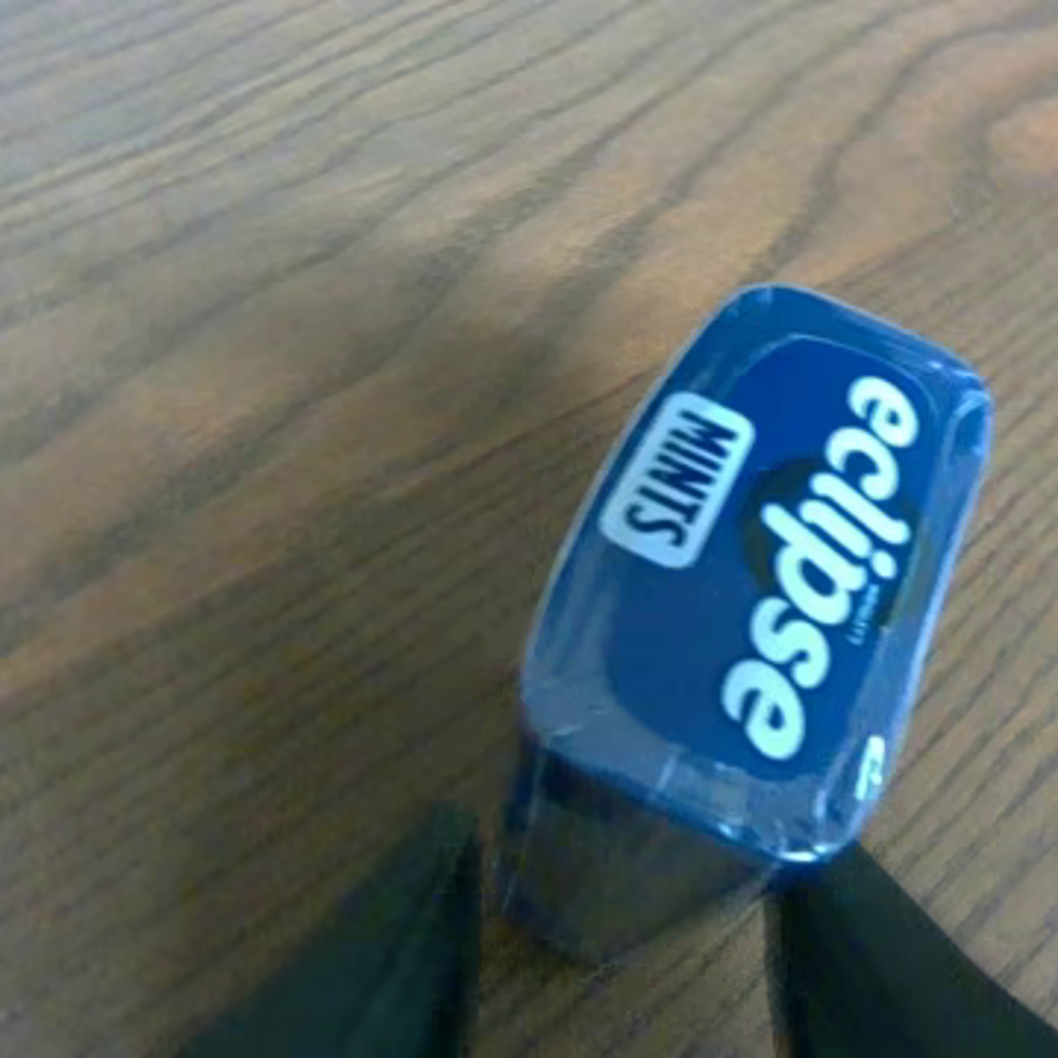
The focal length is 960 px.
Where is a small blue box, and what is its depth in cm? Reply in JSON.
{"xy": [747, 586], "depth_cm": 5.7}
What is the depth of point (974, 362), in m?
0.172
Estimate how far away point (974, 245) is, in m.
0.188
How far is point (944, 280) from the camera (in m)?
0.182
